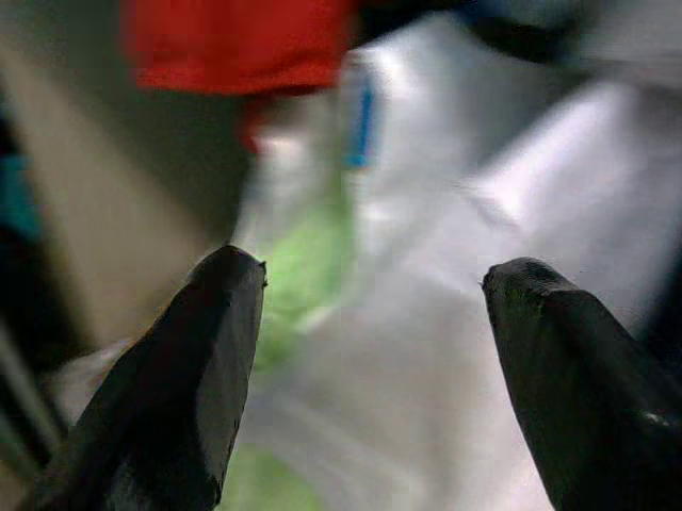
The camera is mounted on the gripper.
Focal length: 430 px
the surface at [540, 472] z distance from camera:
7.6cm
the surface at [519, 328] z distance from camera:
8.3cm
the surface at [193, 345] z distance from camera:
6.3cm
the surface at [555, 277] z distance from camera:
8.3cm
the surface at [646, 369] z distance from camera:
5.9cm
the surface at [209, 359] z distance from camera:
6.2cm
